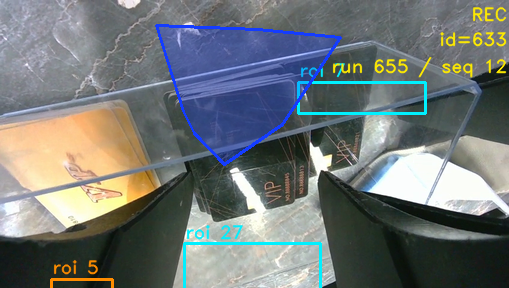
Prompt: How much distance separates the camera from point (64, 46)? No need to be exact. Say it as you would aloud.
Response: four inches

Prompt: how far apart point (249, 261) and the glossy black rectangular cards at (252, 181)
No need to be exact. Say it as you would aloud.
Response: five inches

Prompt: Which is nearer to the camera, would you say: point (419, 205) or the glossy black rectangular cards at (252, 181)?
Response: point (419, 205)

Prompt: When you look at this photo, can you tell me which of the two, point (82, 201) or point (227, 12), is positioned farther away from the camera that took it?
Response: point (82, 201)

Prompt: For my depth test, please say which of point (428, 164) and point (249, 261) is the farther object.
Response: point (249, 261)

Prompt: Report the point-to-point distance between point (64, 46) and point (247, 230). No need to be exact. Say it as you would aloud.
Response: seven inches

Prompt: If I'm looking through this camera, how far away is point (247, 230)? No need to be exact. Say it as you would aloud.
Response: eight inches

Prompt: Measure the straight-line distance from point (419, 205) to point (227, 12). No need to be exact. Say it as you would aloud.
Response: five inches

